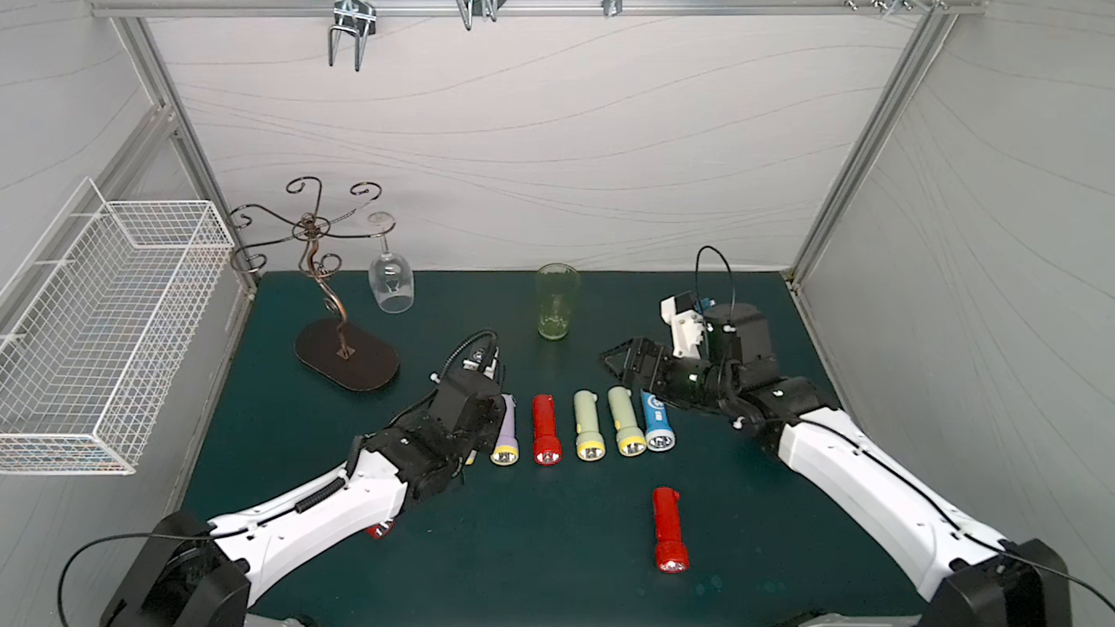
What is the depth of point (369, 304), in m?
0.957
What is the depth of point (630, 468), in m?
0.965
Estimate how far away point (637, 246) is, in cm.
123.0
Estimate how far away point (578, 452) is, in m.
0.951
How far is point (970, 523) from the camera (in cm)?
45.6
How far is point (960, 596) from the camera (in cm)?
40.8
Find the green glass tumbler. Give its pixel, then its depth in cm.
(555, 283), 106.0 cm
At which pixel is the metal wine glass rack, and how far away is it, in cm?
(313, 231), 86.4 cm
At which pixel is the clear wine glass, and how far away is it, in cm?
(393, 277), 91.5 cm
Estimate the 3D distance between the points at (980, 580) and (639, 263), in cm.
89.9
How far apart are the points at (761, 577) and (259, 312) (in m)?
1.030
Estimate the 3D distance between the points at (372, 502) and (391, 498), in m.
0.024
